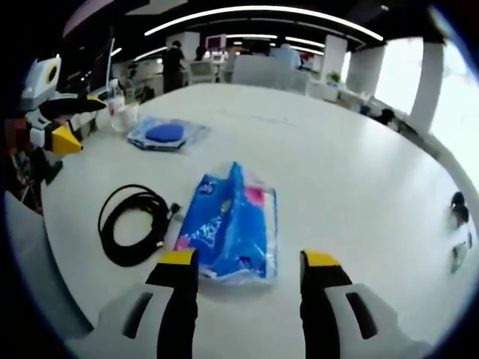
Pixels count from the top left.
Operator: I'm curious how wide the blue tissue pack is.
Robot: Close to 10.6 centimetres.
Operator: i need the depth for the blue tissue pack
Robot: Maybe 14.5 centimetres.
